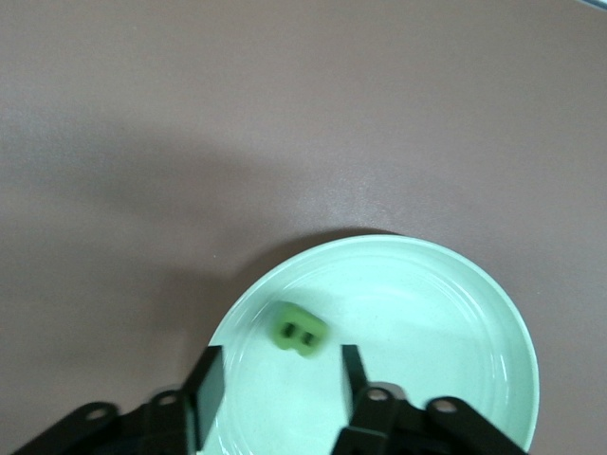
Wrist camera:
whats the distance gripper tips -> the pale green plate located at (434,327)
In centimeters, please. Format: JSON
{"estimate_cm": 10.5}
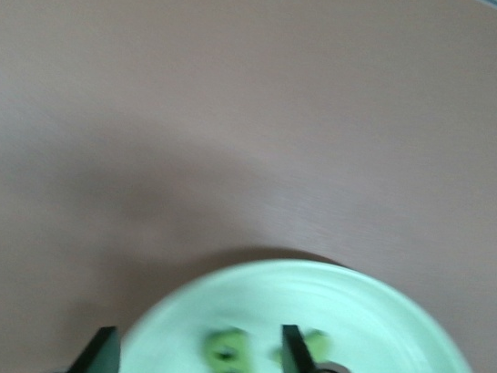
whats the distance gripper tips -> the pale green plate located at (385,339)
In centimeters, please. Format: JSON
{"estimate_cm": 10.1}
